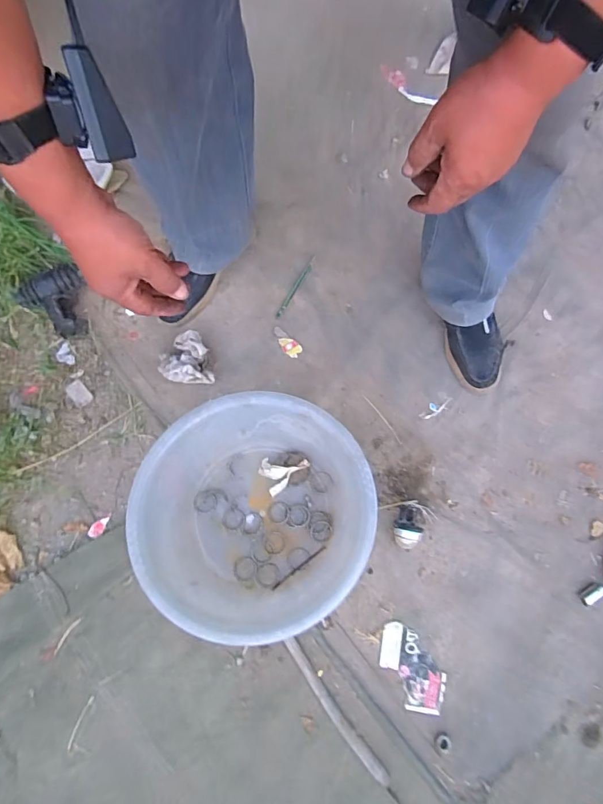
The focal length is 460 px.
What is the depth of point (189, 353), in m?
0.79
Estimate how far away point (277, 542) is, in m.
0.63
